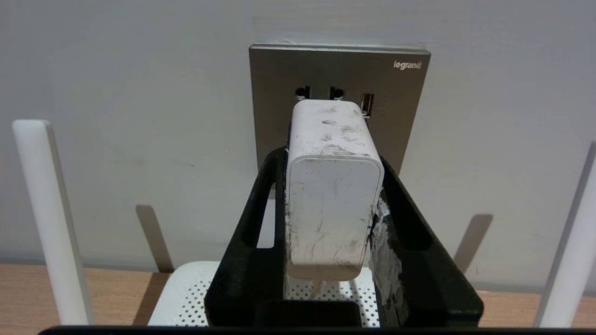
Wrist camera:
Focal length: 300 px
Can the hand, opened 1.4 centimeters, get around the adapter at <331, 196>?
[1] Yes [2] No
[2] No
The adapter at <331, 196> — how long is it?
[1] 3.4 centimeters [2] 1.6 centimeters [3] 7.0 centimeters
[3] 7.0 centimeters
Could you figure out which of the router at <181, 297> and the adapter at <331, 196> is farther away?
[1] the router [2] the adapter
[1] the router
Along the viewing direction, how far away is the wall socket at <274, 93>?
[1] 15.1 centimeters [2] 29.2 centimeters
[1] 15.1 centimeters
